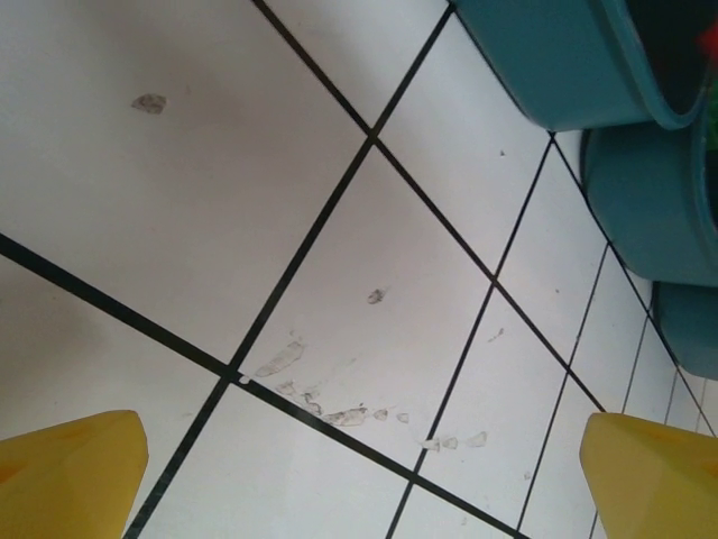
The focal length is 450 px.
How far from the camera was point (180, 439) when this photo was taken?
126mm

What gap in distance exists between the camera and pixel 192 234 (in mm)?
127

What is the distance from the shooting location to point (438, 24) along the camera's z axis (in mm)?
191

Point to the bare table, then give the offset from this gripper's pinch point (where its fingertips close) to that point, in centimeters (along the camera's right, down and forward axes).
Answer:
(338, 225), offset (-0.8, -5.1, 6.6)

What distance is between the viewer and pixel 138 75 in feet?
0.383

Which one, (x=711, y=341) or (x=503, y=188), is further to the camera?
(x=711, y=341)

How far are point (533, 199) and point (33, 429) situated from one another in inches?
9.31

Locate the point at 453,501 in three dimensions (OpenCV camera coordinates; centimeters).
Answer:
(4.5, 10.7, 20.5)

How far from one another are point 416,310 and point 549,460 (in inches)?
5.95

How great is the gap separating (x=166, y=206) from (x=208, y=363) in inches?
1.84

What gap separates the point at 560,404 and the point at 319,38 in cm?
24.2

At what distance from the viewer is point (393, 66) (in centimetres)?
17.5

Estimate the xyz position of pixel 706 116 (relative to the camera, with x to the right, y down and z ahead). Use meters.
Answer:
(0.175, -0.078, 0.220)

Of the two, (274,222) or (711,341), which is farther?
(711,341)

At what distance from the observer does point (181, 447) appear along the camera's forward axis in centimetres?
12.6

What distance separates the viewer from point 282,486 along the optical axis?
0.483 feet

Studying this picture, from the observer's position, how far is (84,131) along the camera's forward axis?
0.358 feet

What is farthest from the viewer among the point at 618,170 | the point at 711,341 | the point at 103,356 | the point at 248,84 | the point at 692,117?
the point at 711,341
